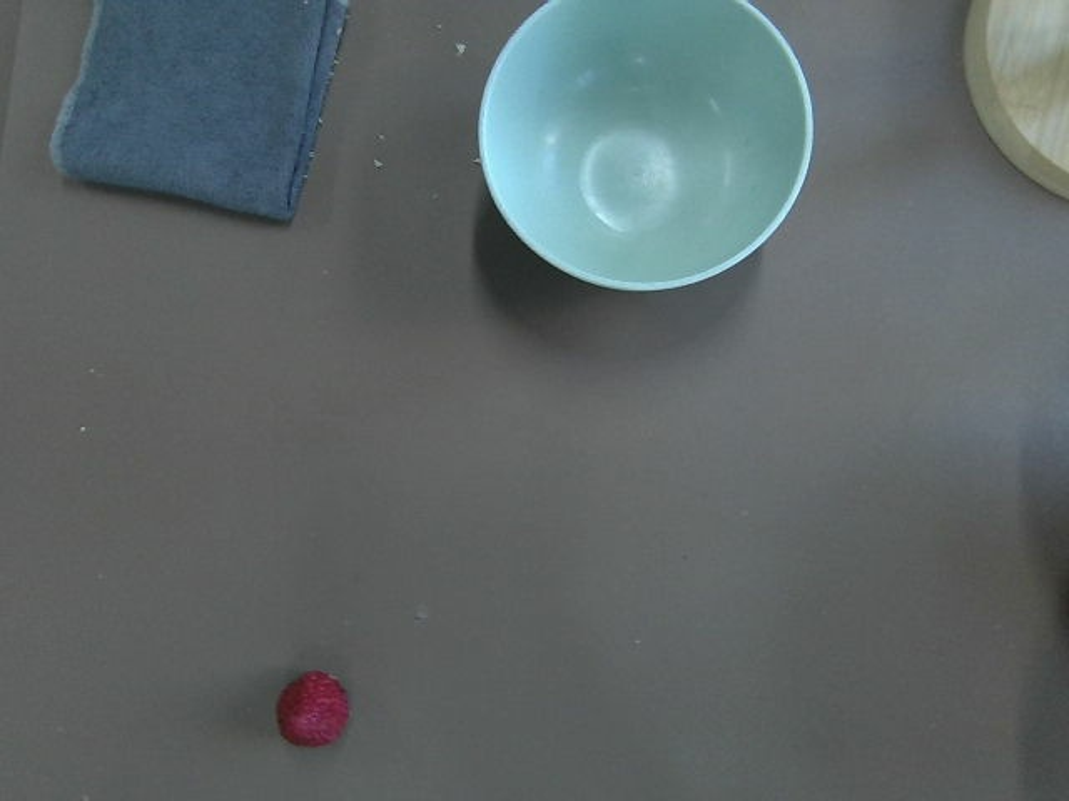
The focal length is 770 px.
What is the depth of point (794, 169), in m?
0.31
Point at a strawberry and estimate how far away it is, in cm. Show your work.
Position in the image: (313, 701)
Endpoints: (276, 709), (348, 709)
Size in the image = 348 - 276 = 72 px
True size ≈ 3.1 cm
Depth = focal length * true size / size in the image = 770 * 3.1 / 72 = 33.2 cm
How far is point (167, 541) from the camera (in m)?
0.37
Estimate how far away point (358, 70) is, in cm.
38.4
